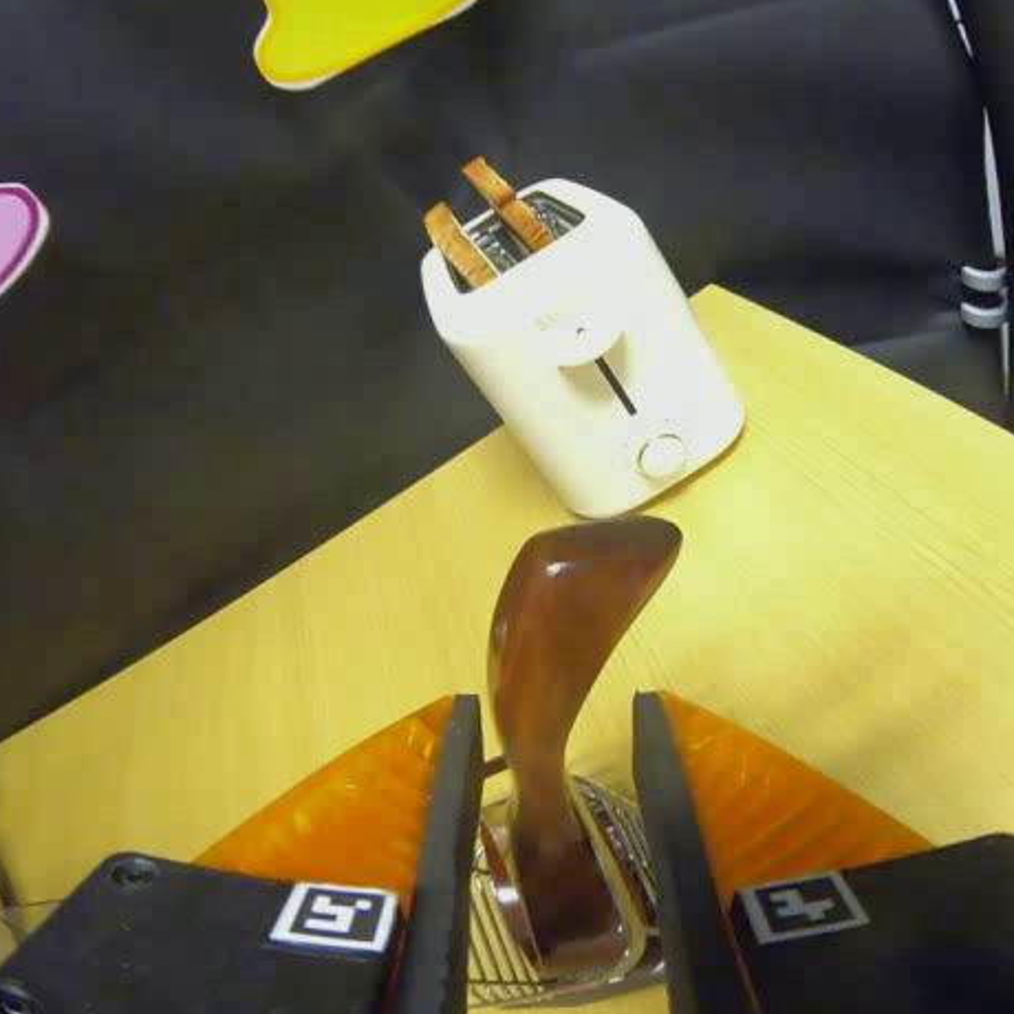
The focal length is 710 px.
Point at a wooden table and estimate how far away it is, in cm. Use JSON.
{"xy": [986, 649], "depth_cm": 23.7}
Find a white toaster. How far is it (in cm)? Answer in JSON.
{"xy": [585, 349], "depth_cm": 36.0}
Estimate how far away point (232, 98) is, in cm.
38.0
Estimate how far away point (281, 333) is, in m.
0.49
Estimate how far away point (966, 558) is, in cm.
27.6
